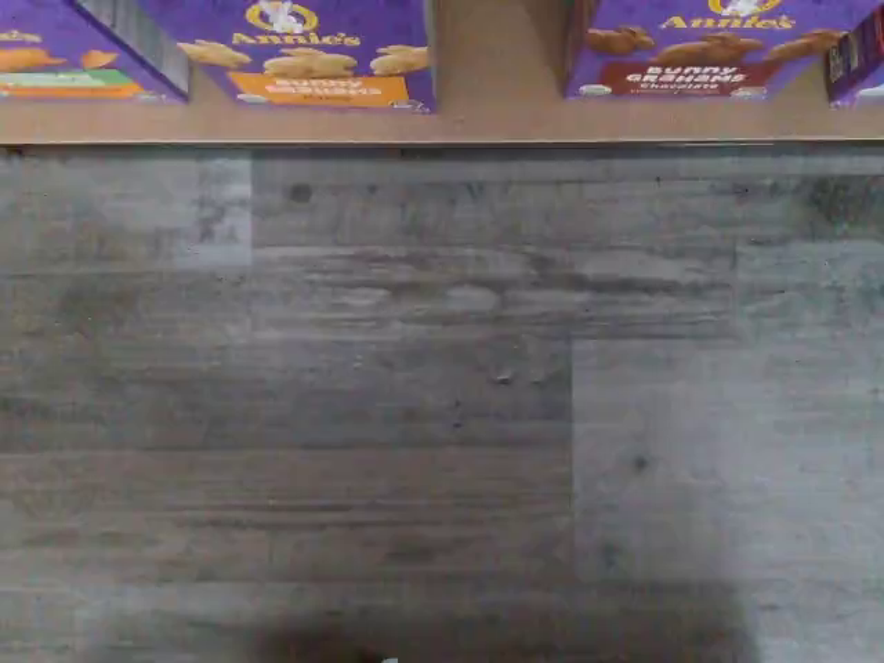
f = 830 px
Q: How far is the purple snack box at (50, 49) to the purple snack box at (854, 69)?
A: 48.0 centimeters
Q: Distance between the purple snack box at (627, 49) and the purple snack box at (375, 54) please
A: 14.2 centimeters
